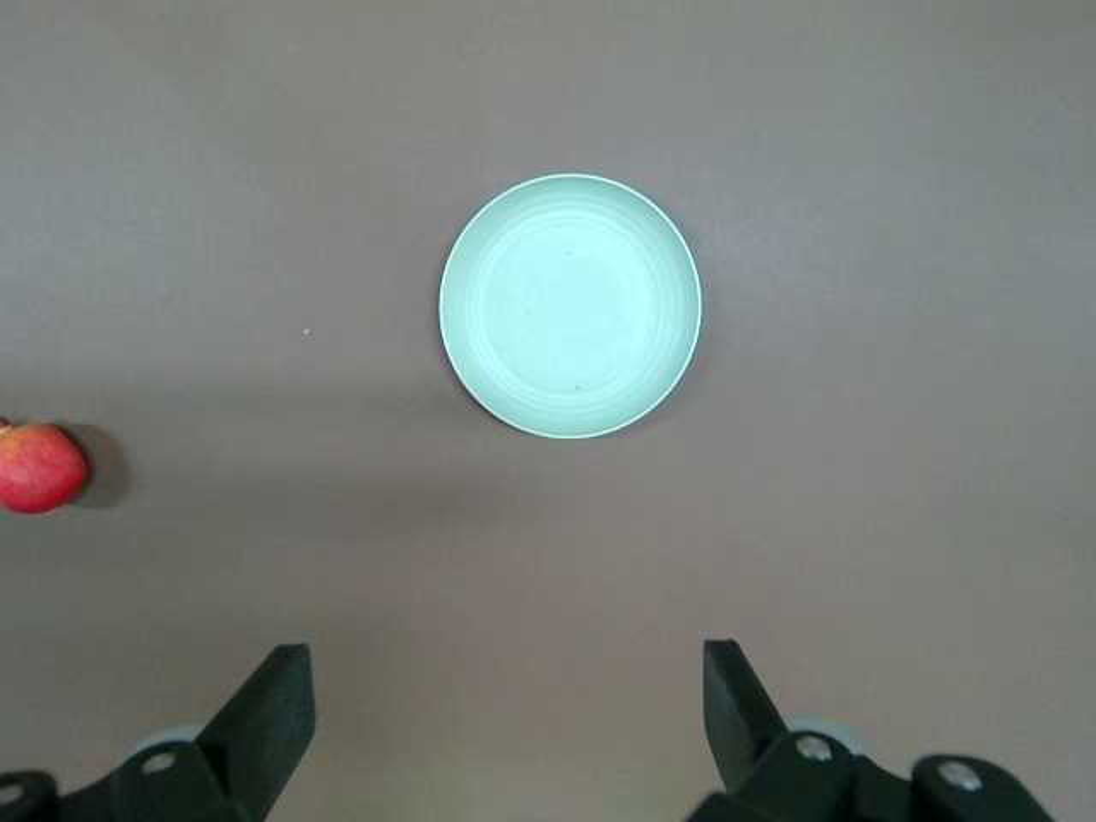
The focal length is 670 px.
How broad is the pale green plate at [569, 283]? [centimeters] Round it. ~23 cm
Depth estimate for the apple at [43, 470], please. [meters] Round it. ~0.56 m
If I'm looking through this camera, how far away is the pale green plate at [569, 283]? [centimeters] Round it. ~59 cm
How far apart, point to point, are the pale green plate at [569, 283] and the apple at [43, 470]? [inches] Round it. ~19 in
